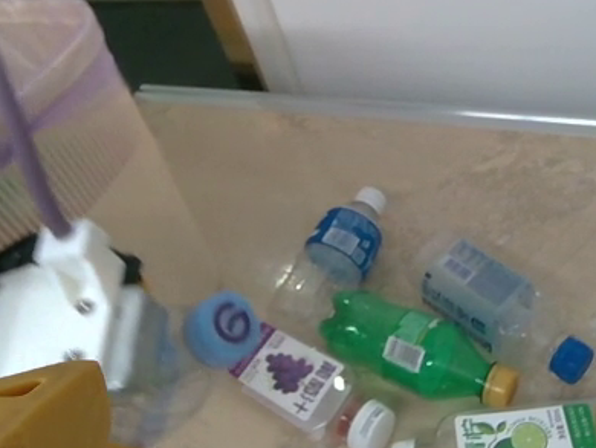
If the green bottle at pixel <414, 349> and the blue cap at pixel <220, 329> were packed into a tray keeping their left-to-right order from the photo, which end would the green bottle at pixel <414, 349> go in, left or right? right
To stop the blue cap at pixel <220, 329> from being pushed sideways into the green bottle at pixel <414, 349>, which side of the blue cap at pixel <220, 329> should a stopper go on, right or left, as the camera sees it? right
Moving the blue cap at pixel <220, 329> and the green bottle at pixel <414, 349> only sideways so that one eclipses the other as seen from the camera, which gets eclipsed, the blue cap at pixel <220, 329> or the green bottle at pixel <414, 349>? the green bottle
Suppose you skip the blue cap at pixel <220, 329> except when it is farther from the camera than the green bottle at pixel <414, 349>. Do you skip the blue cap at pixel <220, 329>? yes
